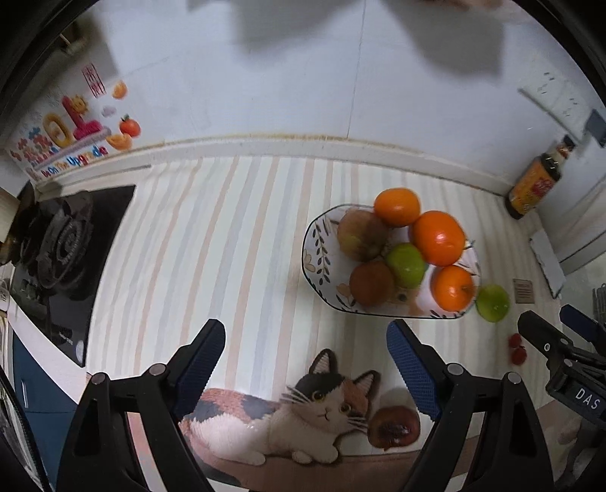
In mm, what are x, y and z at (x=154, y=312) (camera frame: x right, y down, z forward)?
(-225, 82, 287)

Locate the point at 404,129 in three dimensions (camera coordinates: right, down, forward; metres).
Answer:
(0.166, -0.213, 0.316)

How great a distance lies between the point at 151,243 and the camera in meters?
0.331

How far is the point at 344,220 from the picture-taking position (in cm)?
28.1

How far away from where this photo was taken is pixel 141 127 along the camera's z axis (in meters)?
0.325

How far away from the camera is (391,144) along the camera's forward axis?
1.153 feet

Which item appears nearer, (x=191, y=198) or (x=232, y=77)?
(x=232, y=77)

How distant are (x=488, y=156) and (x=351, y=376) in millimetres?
455

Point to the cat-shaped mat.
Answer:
(273,420)

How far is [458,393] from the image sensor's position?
5.6cm

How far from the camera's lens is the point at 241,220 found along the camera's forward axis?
345mm

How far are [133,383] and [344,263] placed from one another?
0.914 ft

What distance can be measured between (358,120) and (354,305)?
28.4 centimetres

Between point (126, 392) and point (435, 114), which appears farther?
point (435, 114)

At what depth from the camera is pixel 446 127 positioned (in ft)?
0.946

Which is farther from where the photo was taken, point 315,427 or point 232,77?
point 232,77

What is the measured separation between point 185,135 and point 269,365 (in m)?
0.429

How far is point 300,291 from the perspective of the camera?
0.989 ft
